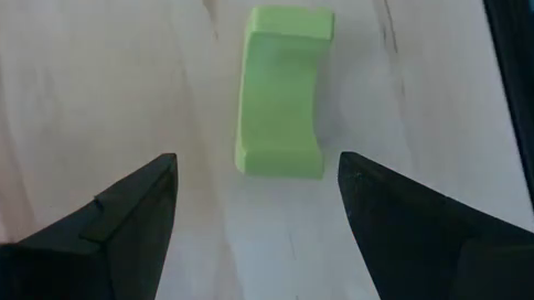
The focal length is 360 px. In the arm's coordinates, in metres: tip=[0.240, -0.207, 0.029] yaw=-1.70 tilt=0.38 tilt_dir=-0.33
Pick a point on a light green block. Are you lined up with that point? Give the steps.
Light green block: pixel (290, 30)
Where the gripper would land: (252, 161)
Error right in the picture ≈ 0.013 m
Error up in the picture ≈ 0.048 m
Picture right, in the arm's axes = (cos(yaw), sin(yaw)) = (cos(-1.70), sin(-1.70)) = (-0.129, -0.992)
Picture up, in the arm's axes = (-sin(yaw), cos(yaw)) = (0.992, -0.129)
Move = error right × picture right + error up × picture up = 0.013 × (-0.129, -0.992) + 0.048 × (0.992, -0.129) = (0.046, -0.019) m
Target = tip + move = (0.240, -0.207) + (0.046, -0.019) = (0.286, -0.226) m
Distance to move = √(0.046² + (-0.019)²) = 0.050 m
Lined up (within 0.02 m)? 0.050 ≥ 0.02, so no
